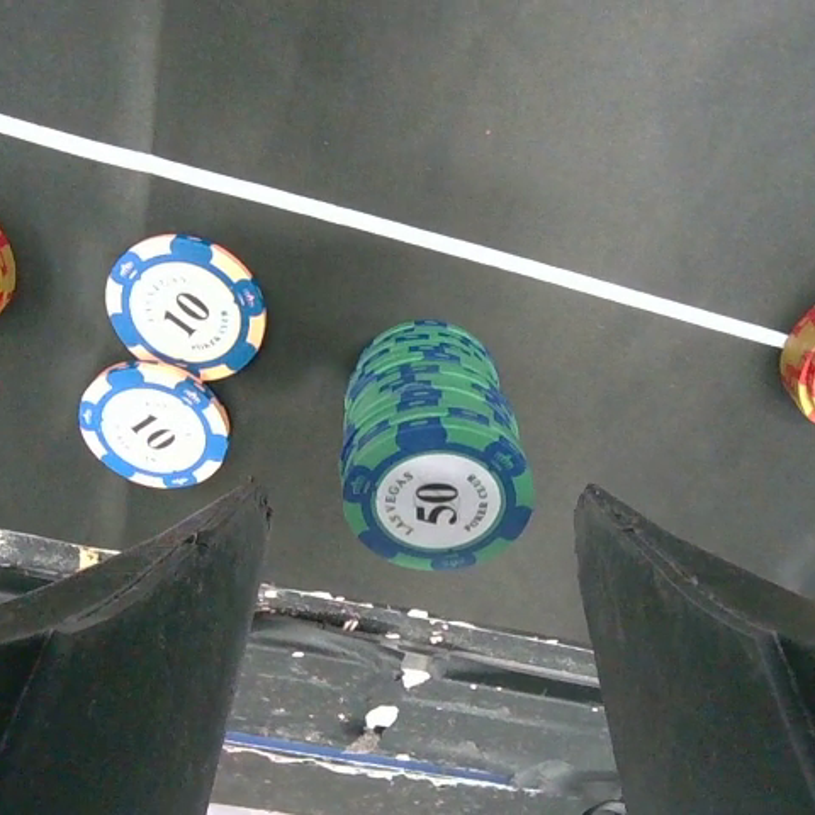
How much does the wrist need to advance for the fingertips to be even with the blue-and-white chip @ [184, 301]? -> 0.049 m ahead.
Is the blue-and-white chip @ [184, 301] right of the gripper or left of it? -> Left, no doubt.
